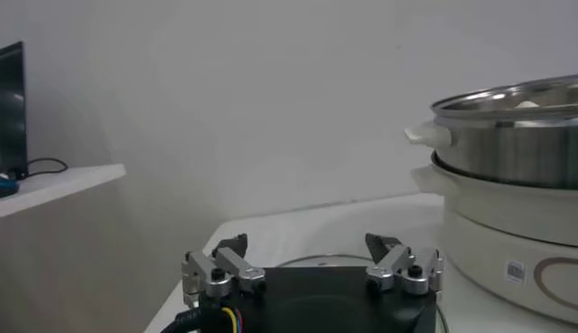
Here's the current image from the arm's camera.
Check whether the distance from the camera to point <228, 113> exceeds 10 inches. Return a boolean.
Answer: True
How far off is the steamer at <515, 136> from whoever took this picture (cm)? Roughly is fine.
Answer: ~27 centimeters
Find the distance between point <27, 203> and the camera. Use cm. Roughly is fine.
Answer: ~36 centimeters
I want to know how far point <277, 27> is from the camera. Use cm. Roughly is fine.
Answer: ~63 centimeters
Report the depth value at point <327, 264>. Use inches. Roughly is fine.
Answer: ~19 inches
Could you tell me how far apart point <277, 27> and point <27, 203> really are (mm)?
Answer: ~528 millimeters
